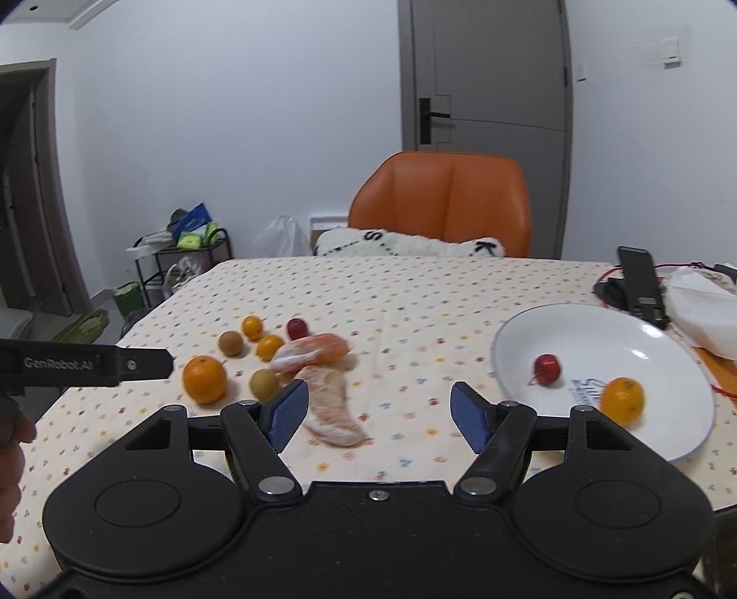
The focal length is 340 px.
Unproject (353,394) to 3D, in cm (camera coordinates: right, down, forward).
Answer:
(-2.2, 7.3, 27.5)

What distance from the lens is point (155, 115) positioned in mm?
1537

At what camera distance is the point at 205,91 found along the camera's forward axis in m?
1.48

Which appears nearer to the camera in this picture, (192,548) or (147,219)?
(192,548)

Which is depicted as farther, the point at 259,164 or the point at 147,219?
the point at 147,219

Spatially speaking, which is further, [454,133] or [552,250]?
[552,250]

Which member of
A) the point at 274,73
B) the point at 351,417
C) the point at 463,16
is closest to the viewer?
the point at 351,417

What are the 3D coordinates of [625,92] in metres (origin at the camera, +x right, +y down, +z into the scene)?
(0.948, -0.819, 0.876)

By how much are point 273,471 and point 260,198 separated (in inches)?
75.13

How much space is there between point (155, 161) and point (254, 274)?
186.8 centimetres

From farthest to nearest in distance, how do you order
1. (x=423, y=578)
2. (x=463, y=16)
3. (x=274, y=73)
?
(x=274, y=73) > (x=463, y=16) > (x=423, y=578)

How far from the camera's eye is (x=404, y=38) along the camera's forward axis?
129.8 cm

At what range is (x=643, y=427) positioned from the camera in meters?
0.20

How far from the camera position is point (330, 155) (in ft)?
5.34

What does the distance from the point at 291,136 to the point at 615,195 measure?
155.4cm

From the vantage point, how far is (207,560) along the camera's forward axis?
0.116 feet

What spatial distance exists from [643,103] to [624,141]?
20.2 centimetres

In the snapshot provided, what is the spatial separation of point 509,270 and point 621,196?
1.02 metres

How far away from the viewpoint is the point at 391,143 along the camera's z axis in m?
1.57

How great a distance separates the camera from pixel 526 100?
138.2cm

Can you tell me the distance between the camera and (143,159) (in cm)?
166.7

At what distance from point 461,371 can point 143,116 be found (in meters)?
2.35

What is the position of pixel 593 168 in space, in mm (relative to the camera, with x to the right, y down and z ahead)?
(979, -628, 1266)
